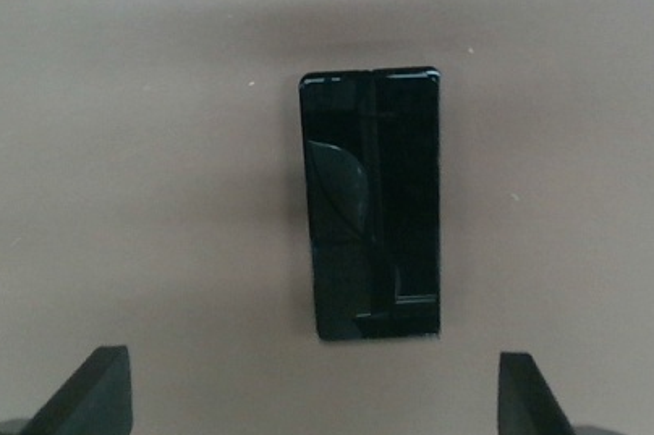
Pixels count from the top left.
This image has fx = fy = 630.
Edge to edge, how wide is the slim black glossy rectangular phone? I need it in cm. I'd estimate 6.9 centimetres.
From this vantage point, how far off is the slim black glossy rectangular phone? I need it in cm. About 32.1 centimetres.
